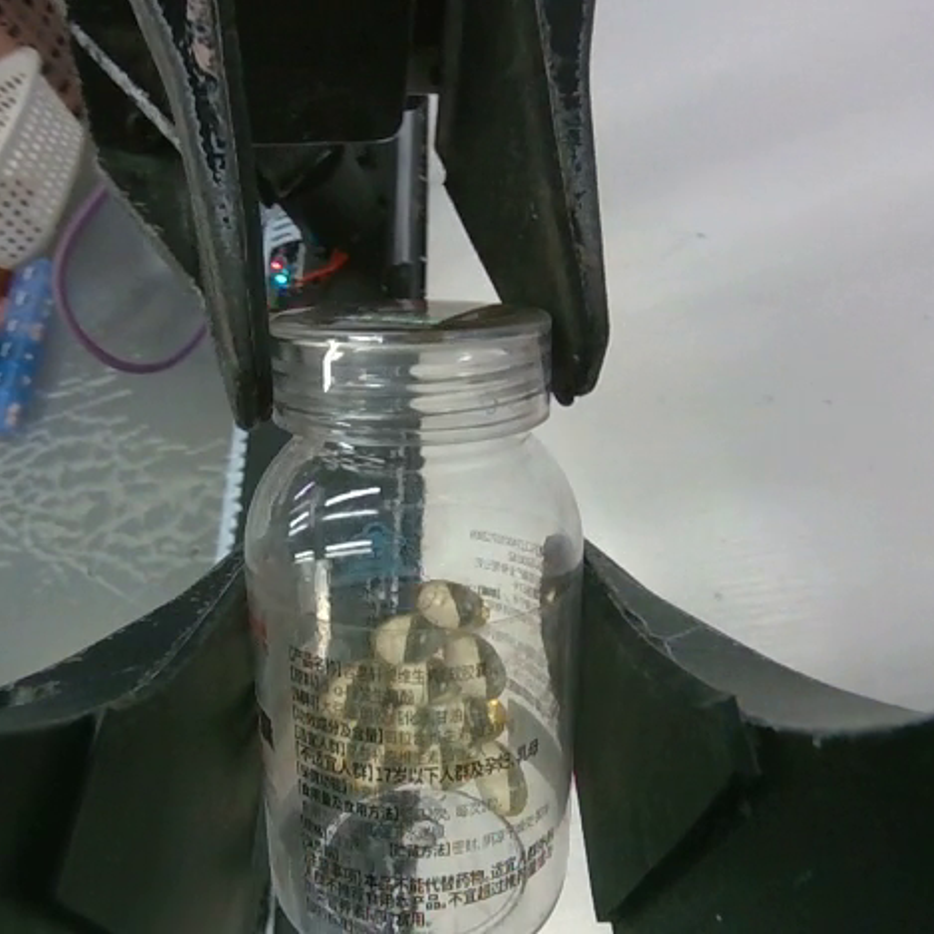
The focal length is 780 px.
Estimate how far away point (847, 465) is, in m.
0.358
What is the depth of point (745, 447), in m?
0.382
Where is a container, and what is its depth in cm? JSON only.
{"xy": [415, 530], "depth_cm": 9.7}
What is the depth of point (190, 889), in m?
0.086
